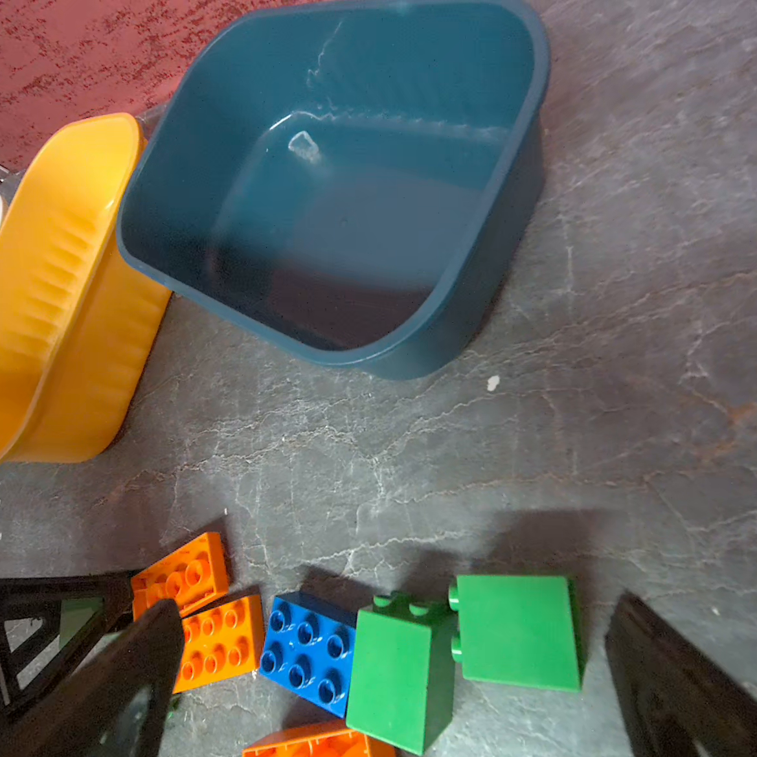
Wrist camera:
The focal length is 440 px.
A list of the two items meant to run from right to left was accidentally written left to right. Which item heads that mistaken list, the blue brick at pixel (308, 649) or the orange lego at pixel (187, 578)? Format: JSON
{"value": "the orange lego"}
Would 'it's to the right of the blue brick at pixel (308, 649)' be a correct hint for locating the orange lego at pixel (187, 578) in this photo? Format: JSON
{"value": "no"}
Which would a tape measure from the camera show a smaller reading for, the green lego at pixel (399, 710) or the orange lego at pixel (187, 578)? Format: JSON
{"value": "the green lego"}
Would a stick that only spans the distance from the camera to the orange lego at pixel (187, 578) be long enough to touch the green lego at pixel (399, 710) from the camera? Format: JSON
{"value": "yes"}
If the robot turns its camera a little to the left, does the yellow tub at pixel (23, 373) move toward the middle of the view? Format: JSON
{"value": "yes"}
